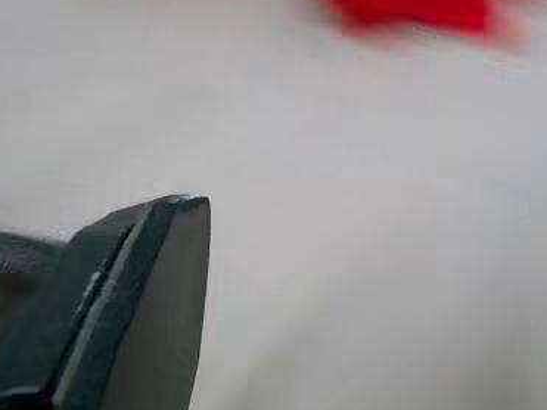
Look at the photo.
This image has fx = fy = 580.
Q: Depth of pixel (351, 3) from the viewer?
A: 14.7 in
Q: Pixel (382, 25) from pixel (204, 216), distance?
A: 11.7 in
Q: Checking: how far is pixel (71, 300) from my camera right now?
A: 2.6 in
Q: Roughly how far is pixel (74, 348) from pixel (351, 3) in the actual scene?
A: 13.9 in
